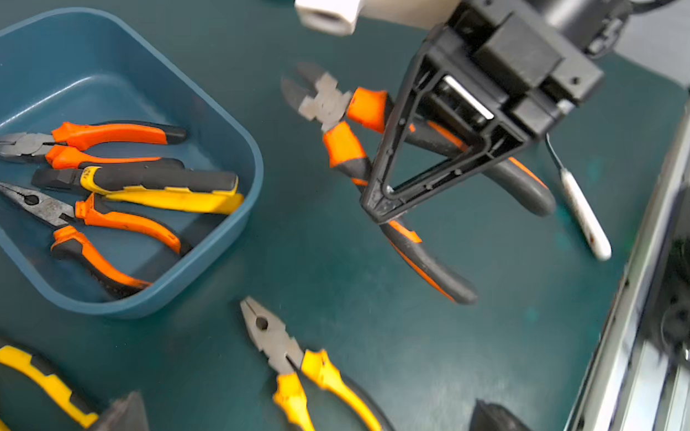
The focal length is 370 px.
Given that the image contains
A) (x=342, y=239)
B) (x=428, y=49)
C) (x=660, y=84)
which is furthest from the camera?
(x=660, y=84)

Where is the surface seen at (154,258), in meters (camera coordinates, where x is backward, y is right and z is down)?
(-0.280, -0.151, 0.032)

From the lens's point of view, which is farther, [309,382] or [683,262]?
[683,262]

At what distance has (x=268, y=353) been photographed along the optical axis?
260mm

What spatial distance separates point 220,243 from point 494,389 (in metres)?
0.23

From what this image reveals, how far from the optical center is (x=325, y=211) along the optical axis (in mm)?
337

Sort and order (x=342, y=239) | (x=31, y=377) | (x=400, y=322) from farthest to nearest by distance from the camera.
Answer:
(x=342, y=239) > (x=400, y=322) > (x=31, y=377)

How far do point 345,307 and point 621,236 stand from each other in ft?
0.97

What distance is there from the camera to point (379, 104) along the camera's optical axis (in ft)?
0.66

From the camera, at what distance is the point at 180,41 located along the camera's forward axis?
1.283 feet

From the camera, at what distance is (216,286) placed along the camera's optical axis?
28.5 cm

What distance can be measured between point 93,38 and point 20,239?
18.7cm

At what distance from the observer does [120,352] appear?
0.816 ft

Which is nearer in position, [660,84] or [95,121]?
[95,121]

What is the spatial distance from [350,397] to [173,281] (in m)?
0.14

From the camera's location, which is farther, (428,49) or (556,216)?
(556,216)

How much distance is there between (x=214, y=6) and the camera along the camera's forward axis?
0.43 meters

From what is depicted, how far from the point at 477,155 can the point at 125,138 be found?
11.60 inches

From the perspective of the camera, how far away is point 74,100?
1.063 ft

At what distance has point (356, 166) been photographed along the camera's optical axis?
0.20 m

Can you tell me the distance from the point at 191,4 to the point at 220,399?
0.40 m

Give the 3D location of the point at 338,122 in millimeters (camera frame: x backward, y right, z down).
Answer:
(-205, -5, -48)

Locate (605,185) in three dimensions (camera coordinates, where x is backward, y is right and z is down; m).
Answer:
(-0.429, 0.277, -0.031)
